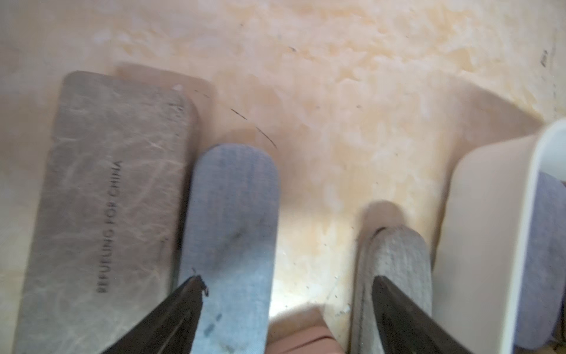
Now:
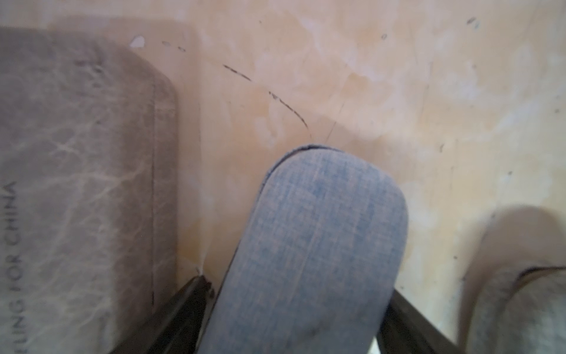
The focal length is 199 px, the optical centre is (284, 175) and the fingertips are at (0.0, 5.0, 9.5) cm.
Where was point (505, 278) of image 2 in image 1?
[371, 233]
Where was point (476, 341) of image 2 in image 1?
[360, 270]
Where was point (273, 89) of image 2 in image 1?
[259, 126]
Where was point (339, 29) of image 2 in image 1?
[296, 100]
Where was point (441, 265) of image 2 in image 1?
[345, 232]
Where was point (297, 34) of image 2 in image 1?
[274, 99]
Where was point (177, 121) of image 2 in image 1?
[199, 137]
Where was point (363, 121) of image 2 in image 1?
[307, 149]
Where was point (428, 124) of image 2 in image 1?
[339, 154]
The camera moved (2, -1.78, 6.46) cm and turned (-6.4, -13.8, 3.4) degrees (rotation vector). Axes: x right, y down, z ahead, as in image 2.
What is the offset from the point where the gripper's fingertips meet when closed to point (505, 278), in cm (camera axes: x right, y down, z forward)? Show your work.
Match in image 1: (371, 233)
Lens distortion: small
With the camera's turn undone = (371, 233) rotated by (6.4, 13.8, -3.4) degrees = (436, 209)
Disparity in x = 436 − 505 = -69 px
Pixels from centre = 436 − 284 = 152 px
Depth = (focal length × move right − pixels from centre × move ahead) / disparity = (199 × 2 − 152 × 6.46) / (-69) = (398 − 981.92) / (-69) = -583.92 / (-69) = 8.5 cm
Right of the camera ≈ 9.5 cm
Down from the camera ≈ 4.1 cm
Offset = (right, down, depth) − fingertips = (9.5, 4.1, 8.5) − (0.0, 5.0, 9.5) = (9.5, -0.9, -1.0) cm
Would closing now pinch that exact spot? no
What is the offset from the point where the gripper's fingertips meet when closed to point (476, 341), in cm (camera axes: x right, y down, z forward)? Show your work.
Match in image 1: (360, 270)
Lens distortion: small
With the camera's turn undone = (360, 270) rotated by (6.4, 13.8, -3.4) degrees = (422, 248)
Disparity in y = 248 − 341 = -93 px
Pixels from centre = 248 − 175 = 73 px
Depth = (focal length × move down − pixels from centre × move ahead) / disparity = (199 × (-1.78) − 73 × 6.46) / (-93) = (-354.22 − 471.58) / (-93) = -825.8 / (-93) = 8.9 cm
Right of the camera ≈ 8.6 cm
Down from the camera ≈ 7.0 cm
Offset = (right, down, depth) − fingertips = (8.6, 7.0, 8.9) − (0.0, 5.0, 9.5) = (8.6, 2.0, -0.6) cm
Would closing now pinch that exact spot? no
